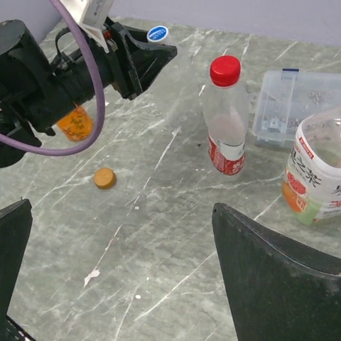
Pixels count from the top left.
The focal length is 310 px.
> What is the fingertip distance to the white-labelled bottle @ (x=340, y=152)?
0.258 m
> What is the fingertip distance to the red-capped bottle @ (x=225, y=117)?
0.268 m
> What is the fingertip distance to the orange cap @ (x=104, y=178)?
0.417 m
